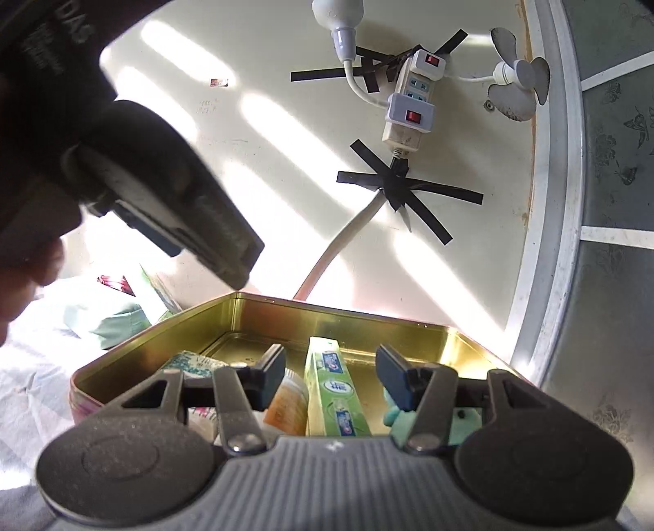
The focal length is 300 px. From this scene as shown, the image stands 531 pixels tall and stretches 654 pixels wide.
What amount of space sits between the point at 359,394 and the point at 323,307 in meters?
0.127

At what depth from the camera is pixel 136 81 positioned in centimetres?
37.3

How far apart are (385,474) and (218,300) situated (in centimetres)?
32.0

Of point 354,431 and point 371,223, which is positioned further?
point 371,223

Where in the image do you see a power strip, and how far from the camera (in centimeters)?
[408,110], 34.7 centimeters

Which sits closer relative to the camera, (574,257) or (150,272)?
(574,257)

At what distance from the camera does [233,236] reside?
102 millimetres

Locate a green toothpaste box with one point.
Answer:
(332, 391)

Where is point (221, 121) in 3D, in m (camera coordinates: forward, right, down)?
(0.401, -0.176, -0.249)

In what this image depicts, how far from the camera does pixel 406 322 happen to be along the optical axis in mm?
392

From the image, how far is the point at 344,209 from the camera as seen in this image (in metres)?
0.432

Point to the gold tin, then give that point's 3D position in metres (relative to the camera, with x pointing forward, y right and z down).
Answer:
(327,322), at (0.396, -0.011, 0.054)

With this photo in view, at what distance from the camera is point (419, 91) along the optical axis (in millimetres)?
367

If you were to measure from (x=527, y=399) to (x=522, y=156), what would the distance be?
20.28 inches

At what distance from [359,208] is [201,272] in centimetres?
26.0

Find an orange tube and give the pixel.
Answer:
(285, 404)

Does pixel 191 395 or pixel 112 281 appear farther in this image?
pixel 112 281

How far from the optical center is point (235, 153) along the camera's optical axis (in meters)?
0.411

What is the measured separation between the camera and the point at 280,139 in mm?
411

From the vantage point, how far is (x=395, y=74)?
0.372 metres

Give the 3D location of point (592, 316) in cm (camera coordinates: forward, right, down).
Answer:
(32.4, 37.5, 5.1)
